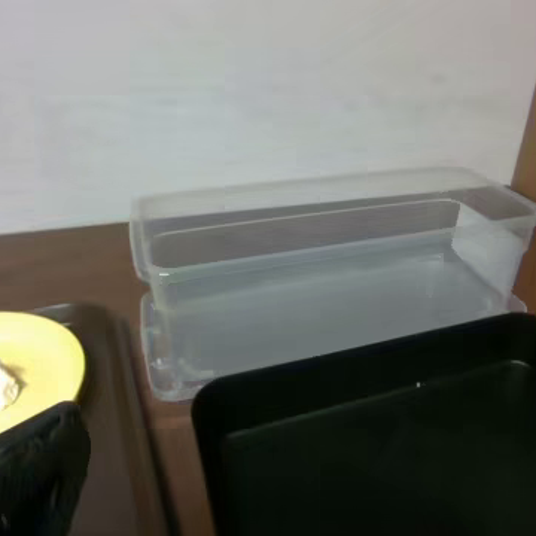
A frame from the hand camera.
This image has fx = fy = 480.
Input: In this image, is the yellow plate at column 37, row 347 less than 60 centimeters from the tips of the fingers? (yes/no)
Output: yes
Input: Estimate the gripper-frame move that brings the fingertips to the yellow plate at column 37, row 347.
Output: left: 21.5 centimeters; down: 13.9 centimeters; forward: 23.5 centimeters
